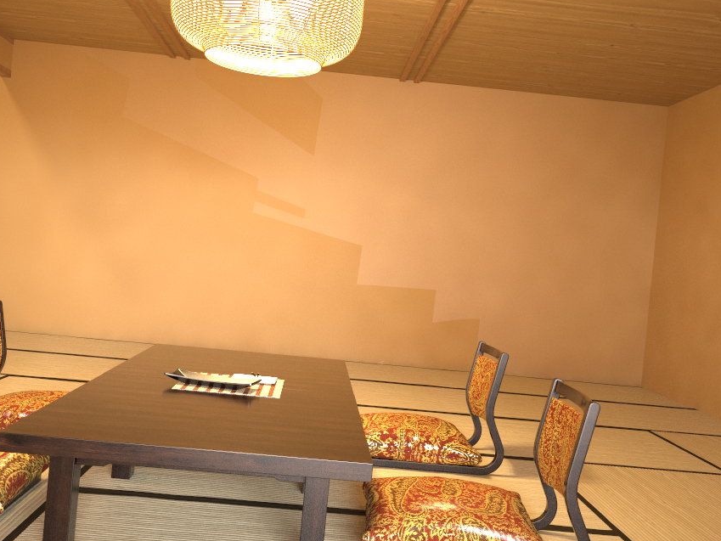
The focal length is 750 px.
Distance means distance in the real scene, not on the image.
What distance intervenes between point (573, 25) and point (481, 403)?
2612 millimetres

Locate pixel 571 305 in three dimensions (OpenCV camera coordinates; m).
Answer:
(1.87, 0.31, 6.71)

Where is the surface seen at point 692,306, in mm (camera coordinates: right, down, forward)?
(2611, 280, 5989)

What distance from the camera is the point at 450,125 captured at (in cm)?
662

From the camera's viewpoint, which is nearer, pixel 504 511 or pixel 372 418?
pixel 504 511

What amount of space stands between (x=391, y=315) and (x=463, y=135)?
5.58ft

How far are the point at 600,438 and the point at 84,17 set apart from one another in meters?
4.62

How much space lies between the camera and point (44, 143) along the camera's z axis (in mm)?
6416

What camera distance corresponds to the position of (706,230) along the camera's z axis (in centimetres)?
589

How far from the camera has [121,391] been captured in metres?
2.64

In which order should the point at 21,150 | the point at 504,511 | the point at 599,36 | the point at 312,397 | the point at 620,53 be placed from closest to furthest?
the point at 504,511 → the point at 312,397 → the point at 599,36 → the point at 620,53 → the point at 21,150

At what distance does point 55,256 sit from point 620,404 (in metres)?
4.77

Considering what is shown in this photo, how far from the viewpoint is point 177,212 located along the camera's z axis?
256 inches

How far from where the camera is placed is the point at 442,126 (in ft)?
21.7

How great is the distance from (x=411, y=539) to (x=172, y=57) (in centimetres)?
528

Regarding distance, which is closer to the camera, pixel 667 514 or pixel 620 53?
pixel 667 514

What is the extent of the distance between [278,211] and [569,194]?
2.57 m

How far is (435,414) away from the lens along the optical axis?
15.2 ft

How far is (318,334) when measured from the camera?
21.6 feet

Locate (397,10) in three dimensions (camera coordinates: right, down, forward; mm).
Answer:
(238, -1658, 4798)

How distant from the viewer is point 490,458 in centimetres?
365

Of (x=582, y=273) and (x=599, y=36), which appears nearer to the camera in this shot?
(x=599, y=36)

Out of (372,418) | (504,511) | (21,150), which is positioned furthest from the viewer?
(21,150)
